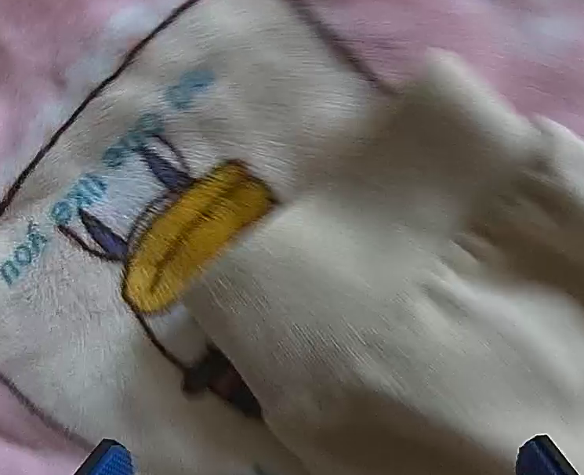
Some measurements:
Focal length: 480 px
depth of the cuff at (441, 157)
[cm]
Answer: The cuff at (441, 157) sits about 13.9 centimeters away.
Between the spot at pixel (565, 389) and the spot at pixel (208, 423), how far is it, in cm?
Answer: That's roughly 12.2 centimeters.
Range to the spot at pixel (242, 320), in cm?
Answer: It's 13.7 centimeters away.
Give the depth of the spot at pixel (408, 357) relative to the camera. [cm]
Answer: I'd say 13.1 centimeters.
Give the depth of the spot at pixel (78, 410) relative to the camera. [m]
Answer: Roughly 0.145 meters.
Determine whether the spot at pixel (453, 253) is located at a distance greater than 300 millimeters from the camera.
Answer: no
